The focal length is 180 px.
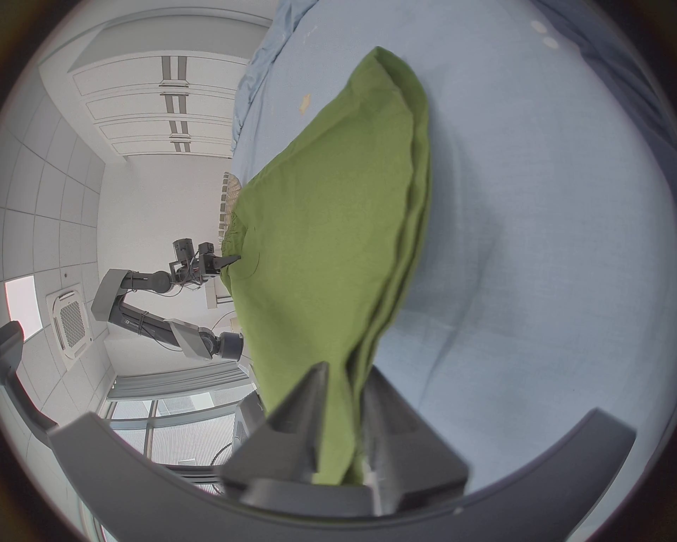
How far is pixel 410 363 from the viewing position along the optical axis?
111 millimetres

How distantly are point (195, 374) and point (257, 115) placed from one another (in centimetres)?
368.7

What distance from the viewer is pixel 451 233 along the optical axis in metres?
0.09

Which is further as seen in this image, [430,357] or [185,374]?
[185,374]

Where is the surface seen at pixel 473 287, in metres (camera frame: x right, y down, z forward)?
(0.069, 0.008, 0.080)

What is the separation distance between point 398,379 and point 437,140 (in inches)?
6.31

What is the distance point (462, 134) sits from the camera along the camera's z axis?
0.07 m

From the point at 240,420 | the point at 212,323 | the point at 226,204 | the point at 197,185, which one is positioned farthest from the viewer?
the point at 212,323

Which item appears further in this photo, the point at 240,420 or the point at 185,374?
the point at 185,374

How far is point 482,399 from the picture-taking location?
7.1 centimetres

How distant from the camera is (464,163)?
0.251 ft

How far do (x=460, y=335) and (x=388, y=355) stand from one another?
0.188 ft

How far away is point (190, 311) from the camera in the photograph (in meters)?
2.69

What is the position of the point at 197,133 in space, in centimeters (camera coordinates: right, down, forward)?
(-147.9, -144.8, 132.9)

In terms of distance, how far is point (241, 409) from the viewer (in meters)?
0.25

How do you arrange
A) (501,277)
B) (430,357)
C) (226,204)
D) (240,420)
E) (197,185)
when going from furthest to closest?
1. (197,185)
2. (226,204)
3. (240,420)
4. (430,357)
5. (501,277)

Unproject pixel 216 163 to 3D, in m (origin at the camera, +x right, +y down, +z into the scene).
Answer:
(-1.703, -1.513, 2.047)

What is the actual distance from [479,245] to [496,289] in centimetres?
2.3

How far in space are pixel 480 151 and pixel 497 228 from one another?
1.63 inches

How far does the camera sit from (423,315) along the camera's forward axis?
0.10m

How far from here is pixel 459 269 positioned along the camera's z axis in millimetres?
86

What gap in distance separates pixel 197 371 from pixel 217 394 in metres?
0.57
